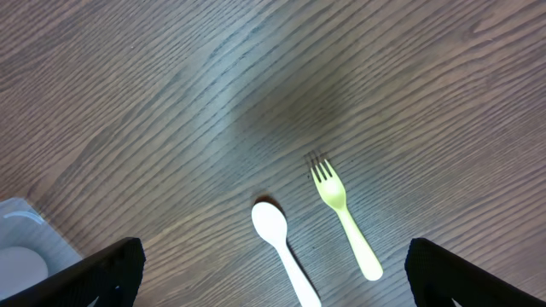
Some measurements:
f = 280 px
gripper approach offset of the yellow fork near (x=345, y=217) - 165 millimeters
the white spoon near (x=281, y=247) side relative to gripper (left/right) - right
the container near (x=18, y=223) left or right of hand - left
the container near (x=18, y=223) depth value - 299 millimeters
